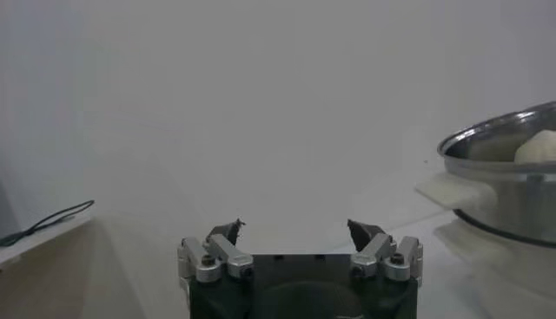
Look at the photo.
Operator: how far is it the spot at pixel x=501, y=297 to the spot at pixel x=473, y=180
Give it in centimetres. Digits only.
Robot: 13.9
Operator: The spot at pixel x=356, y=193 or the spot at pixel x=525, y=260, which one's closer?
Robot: spot at pixel x=525, y=260
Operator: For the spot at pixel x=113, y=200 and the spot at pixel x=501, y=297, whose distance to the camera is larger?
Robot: spot at pixel x=113, y=200
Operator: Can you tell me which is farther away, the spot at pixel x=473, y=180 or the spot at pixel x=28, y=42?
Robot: spot at pixel x=28, y=42
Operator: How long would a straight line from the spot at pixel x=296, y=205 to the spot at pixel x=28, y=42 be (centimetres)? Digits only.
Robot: 66.4
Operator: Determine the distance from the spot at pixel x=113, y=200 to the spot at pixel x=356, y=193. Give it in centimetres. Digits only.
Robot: 55.4
